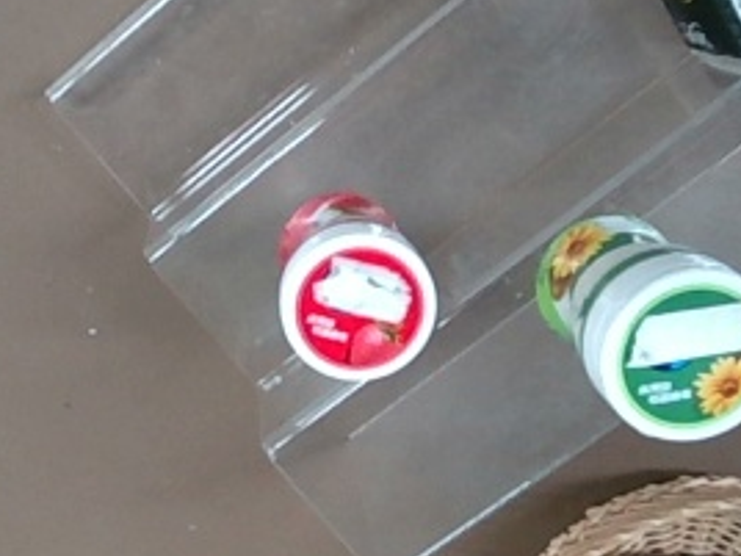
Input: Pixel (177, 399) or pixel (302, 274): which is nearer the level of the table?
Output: Pixel (177, 399) is lower.
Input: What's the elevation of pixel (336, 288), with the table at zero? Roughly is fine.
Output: It's 7 inches up.
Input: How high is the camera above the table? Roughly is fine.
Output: It's 21 inches up.
